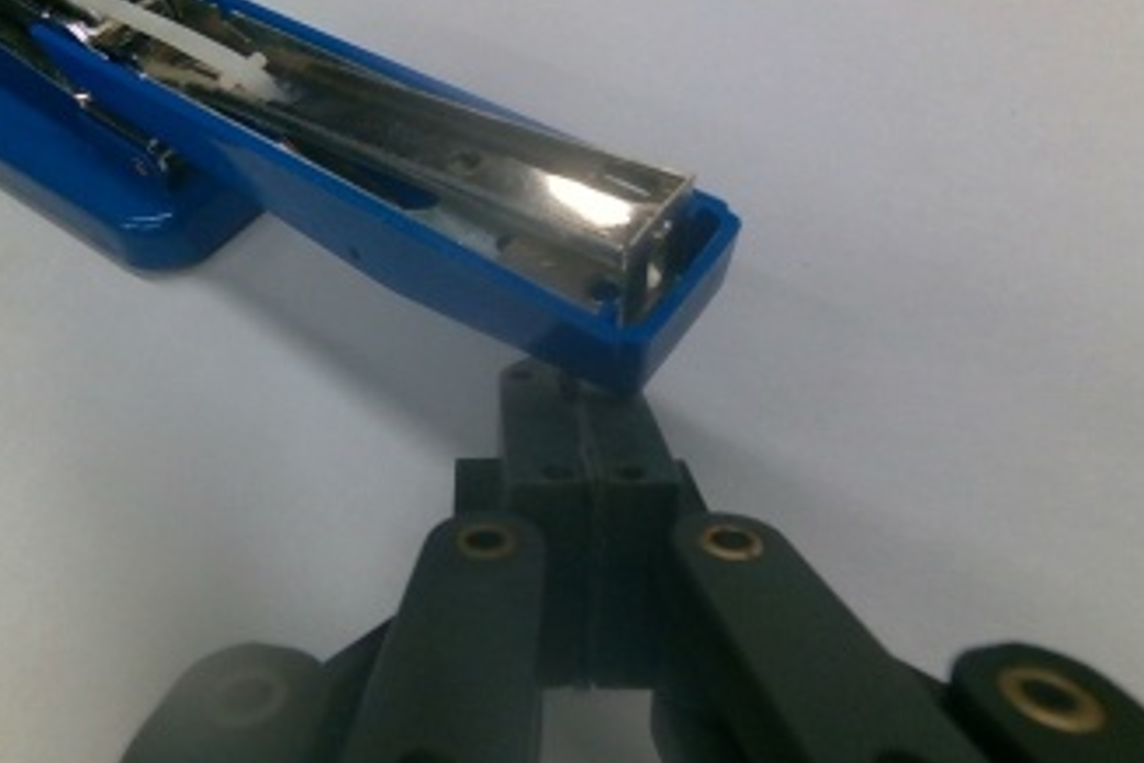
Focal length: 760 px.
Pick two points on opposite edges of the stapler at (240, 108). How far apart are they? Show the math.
True size ≈ 4.5 cm
Edges: (178, 266), (278, 16)
Size in pixels = √((278 - 178)² + (266 - 16)²) = 269 px
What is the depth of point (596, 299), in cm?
8.8
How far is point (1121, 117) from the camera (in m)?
0.15
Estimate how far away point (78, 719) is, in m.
0.10
